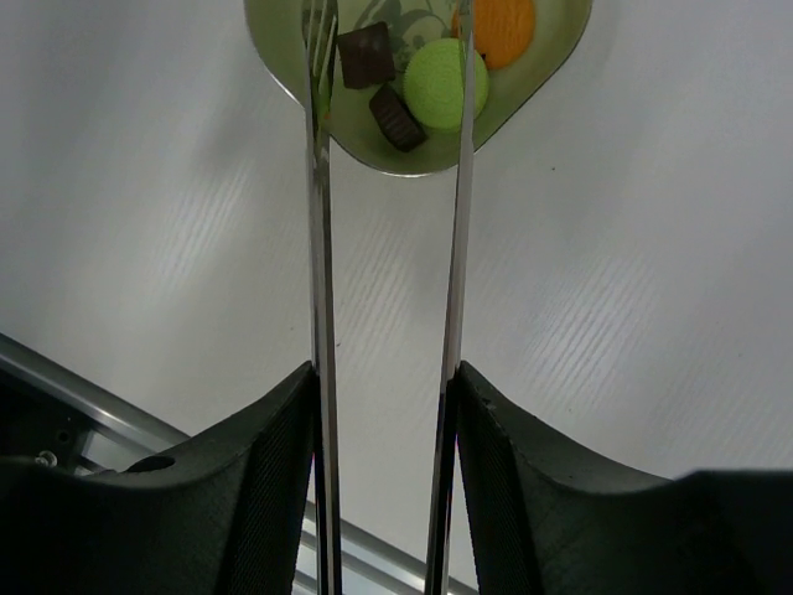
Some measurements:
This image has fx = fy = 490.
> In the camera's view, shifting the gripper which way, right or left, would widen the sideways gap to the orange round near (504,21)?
left
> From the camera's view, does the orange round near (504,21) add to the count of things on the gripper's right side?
yes
